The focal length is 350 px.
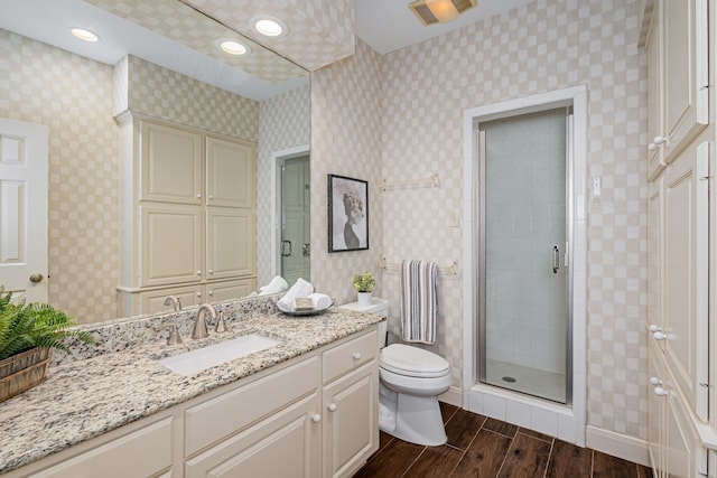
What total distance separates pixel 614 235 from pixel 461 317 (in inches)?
43.2

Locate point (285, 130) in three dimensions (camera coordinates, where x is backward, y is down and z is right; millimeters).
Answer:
(-2109, -651, -440)

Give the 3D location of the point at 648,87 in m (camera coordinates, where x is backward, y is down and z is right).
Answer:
(-1.90, -0.82, 1.57)

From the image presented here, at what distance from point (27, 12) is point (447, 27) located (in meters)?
2.38

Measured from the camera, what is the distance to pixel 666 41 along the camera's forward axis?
1.39 m

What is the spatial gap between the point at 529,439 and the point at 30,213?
275 centimetres

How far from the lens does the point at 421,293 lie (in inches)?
104

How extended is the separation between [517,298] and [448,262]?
0.57 m

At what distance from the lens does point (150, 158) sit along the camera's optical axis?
1.50 metres

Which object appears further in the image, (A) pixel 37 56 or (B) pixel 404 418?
(B) pixel 404 418

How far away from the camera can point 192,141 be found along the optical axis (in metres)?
1.65

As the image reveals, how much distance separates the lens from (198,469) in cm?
108

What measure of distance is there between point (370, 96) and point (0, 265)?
8.07 ft

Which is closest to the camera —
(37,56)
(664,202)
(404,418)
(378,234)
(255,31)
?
(37,56)

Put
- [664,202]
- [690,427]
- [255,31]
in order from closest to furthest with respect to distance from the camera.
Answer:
[690,427] < [664,202] < [255,31]

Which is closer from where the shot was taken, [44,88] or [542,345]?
[44,88]

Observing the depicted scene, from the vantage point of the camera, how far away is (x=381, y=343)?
8.36ft

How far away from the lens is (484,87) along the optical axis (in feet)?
8.17

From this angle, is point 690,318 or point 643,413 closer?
point 690,318

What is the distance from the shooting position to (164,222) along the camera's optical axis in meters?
1.55

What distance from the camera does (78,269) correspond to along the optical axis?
1322 millimetres

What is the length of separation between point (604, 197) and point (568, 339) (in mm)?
934

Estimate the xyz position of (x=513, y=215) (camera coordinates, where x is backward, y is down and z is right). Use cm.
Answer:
(-258, -17, 114)
